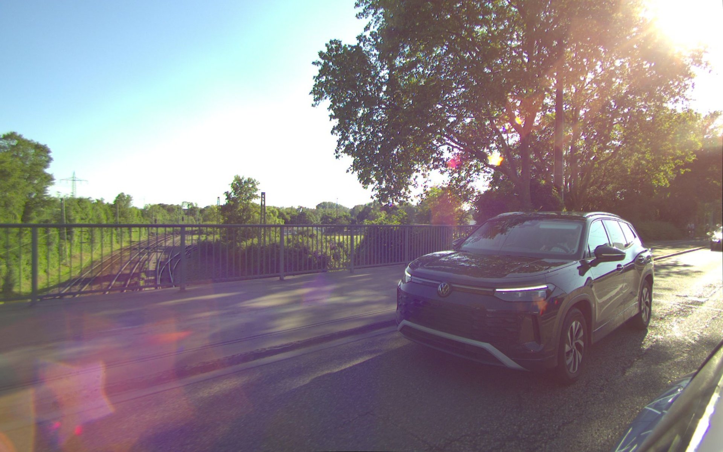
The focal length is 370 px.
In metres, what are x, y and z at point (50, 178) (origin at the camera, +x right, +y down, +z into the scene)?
(-46.36, -6.31, 56.61)

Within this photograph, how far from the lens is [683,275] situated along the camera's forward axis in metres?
10.6

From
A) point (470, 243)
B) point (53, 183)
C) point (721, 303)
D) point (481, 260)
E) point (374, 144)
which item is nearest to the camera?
point (481, 260)

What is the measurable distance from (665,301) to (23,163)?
68616 mm

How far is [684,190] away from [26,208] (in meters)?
87.5

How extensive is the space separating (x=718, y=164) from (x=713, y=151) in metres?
1.61

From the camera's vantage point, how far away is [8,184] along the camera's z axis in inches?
1729

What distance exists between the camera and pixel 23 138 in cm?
5064

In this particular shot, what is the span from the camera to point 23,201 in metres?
50.1

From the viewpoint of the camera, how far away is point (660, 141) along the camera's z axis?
24.0 m

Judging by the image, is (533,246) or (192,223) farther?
(192,223)

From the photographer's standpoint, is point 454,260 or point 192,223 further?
point 192,223

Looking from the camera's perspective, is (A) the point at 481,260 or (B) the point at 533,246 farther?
(B) the point at 533,246

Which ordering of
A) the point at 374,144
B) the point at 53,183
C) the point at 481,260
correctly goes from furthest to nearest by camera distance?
the point at 53,183
the point at 374,144
the point at 481,260

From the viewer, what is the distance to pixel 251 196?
197 feet

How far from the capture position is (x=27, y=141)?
167 feet

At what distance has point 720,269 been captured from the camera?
12.0 metres

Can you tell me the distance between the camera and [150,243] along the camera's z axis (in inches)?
255

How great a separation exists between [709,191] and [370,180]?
4248 centimetres

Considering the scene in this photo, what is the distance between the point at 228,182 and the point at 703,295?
201 feet

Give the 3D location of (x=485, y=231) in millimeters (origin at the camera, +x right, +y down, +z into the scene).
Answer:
(1815, 128, 5272)

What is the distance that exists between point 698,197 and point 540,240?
47.2 meters

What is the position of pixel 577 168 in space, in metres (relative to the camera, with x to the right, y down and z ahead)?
(15.98, -3.71, 27.00)
